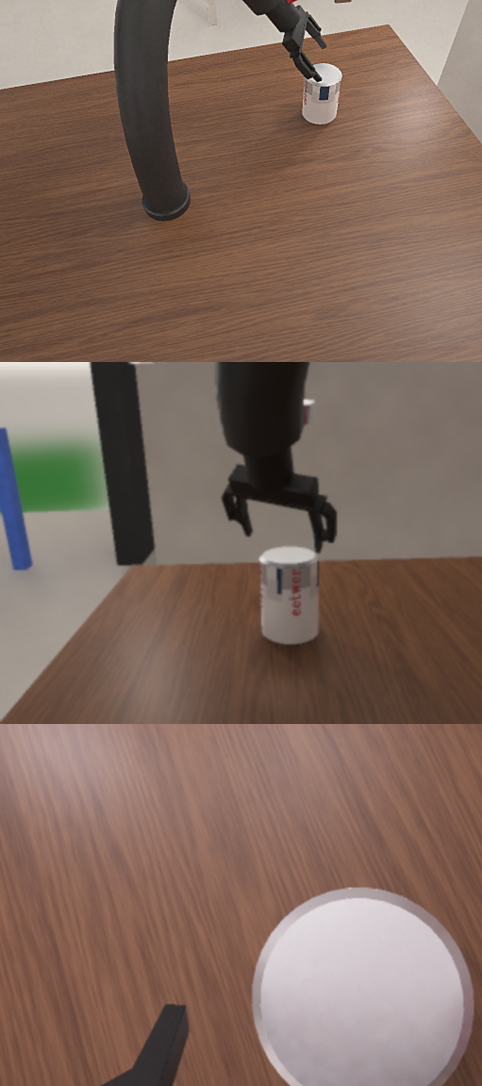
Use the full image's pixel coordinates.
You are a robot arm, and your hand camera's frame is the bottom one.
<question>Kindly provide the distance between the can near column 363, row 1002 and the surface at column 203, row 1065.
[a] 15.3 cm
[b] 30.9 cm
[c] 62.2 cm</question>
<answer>a</answer>
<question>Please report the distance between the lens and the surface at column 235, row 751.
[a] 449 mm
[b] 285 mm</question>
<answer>b</answer>
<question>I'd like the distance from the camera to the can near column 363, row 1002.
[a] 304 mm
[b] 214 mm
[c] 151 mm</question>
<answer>c</answer>
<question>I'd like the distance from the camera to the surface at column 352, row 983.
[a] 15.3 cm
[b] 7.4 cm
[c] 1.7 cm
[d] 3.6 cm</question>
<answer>a</answer>
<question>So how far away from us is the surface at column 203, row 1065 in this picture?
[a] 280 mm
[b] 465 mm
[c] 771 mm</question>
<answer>a</answer>
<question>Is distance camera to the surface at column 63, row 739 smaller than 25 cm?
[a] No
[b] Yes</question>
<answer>a</answer>
